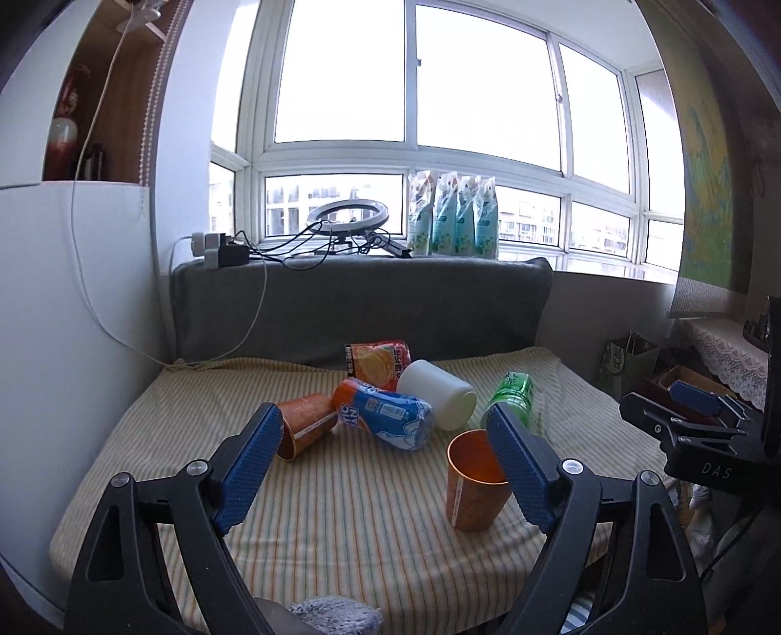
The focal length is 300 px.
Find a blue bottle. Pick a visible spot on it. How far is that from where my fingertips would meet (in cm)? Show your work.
Where the fingertips would meet: at (385, 403), depth ≈ 13.1 cm
Blue bottle: at (386, 415), depth ≈ 34.3 cm
Ahead = object depth - fingertip depth = 34.3 - 13.1 = 21.2 cm
Right of the fingertips ≈ 0.1 cm
Down from the fingertips ≈ 7.2 cm
Distance = sqrt(ahead^2 + right^2 + down^2) = sqrt(21.2^2 + 0.1^2 + 7.2^2) = 22.4 cm
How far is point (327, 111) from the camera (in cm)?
110.2
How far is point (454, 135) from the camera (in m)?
1.23
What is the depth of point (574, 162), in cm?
128.6
